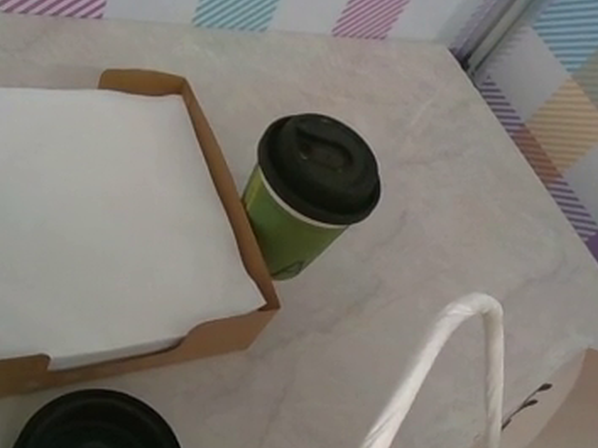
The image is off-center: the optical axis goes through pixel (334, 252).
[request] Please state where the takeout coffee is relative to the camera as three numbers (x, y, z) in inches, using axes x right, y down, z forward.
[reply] (-0.5, -1.5, 16.4)
